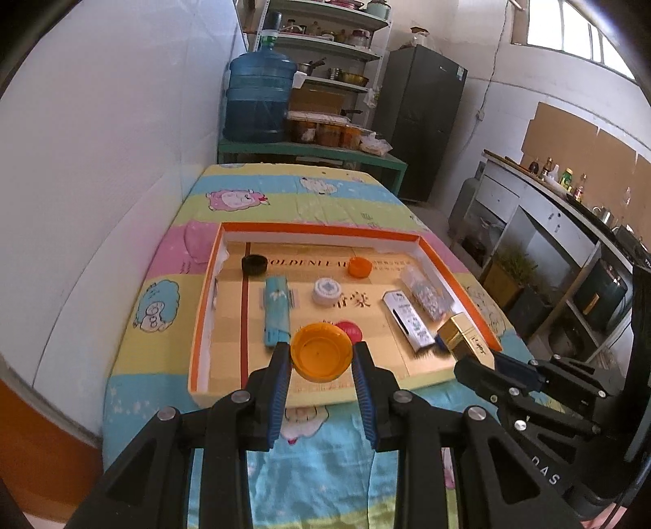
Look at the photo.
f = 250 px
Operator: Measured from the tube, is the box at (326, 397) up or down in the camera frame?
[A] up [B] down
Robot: B
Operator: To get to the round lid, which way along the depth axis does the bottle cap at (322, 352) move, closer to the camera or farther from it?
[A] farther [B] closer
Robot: A
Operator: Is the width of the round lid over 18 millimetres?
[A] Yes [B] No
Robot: A
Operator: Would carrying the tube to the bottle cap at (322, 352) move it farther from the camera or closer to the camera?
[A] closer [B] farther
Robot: A
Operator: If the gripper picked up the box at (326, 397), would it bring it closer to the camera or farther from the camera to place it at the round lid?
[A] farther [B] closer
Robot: A
